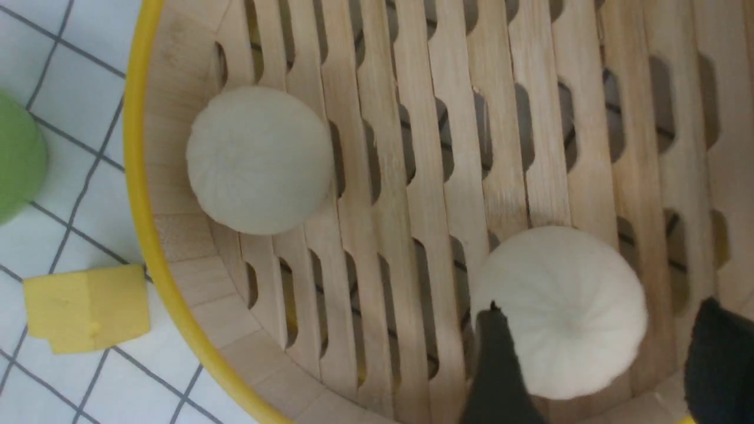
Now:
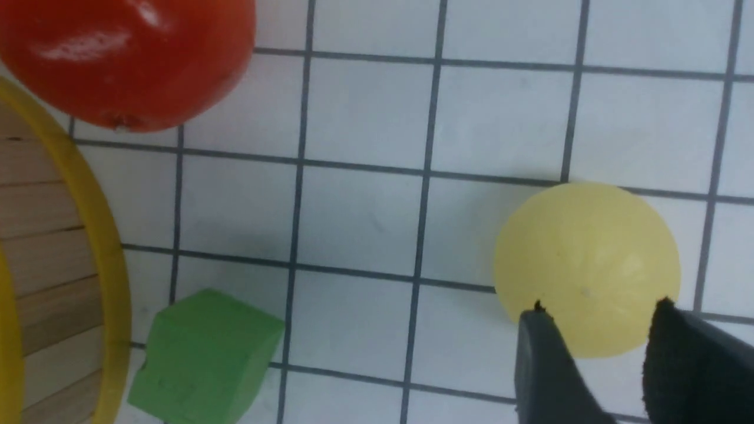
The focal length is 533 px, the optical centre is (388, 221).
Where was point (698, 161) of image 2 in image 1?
out of view
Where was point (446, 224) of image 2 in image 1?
out of view
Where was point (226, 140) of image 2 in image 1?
out of view
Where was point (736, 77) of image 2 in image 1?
out of view
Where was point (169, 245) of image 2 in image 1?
out of view
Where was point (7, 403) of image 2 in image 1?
out of view
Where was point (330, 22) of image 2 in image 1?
out of view
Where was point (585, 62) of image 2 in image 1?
out of view
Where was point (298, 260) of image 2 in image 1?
out of view
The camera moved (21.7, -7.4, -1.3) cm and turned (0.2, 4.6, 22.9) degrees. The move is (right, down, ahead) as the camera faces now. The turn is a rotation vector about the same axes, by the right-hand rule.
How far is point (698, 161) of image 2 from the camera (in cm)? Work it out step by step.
In image 1: out of view, so can't triangulate
Depth by eye ≈ 18.1 cm
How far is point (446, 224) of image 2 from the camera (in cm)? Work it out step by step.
In image 1: out of view, so can't triangulate
Depth by eye ≈ 19.6 cm
